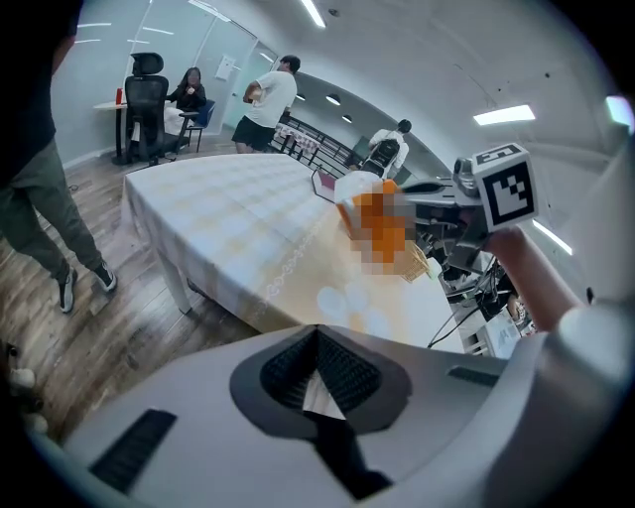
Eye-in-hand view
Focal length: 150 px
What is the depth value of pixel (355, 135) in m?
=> 3.508m
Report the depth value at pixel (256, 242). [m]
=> 0.265m
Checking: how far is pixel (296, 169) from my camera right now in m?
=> 0.678m
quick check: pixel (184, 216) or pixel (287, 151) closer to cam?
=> pixel (184, 216)
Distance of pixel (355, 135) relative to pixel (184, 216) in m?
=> 4.839m
